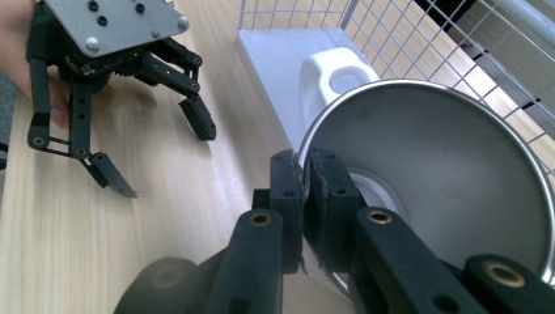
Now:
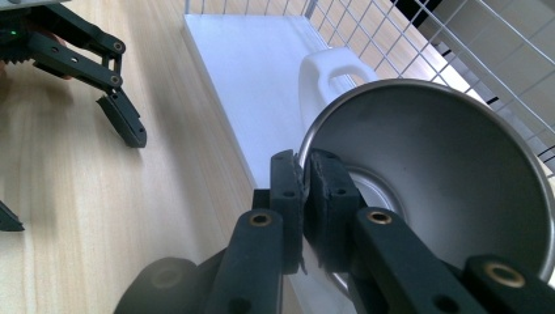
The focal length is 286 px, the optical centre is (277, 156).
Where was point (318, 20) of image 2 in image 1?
[353, 30]
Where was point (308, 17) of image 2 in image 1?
[343, 28]
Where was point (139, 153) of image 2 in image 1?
[208, 145]
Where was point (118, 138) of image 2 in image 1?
[192, 132]
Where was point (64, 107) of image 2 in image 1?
[151, 108]
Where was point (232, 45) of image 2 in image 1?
[278, 55]
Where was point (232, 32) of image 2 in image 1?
[278, 44]
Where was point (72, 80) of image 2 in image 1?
[158, 87]
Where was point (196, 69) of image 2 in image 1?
[249, 77]
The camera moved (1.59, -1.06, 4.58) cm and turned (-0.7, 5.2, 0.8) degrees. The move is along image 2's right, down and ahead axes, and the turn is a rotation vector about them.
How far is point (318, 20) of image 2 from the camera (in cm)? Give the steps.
Match in image 1: (353, 30)
Lens distortion: small
Corrected for the turn = (353, 30) rotated by (0.7, -5.2, -0.8) degrees = (324, 27)
Disparity in y = 27 − 20 = 7 px, too small to triangulate
Depth ≈ 38.6 cm
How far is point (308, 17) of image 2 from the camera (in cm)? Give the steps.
Match in image 1: (343, 28)
Lens distortion: small
Corrected for the turn = (343, 28) rotated by (0.7, -5.2, -0.8) degrees = (315, 25)
Disparity in y = 25 − 17 = 8 px, too small to triangulate
Depth ≈ 37.5 cm
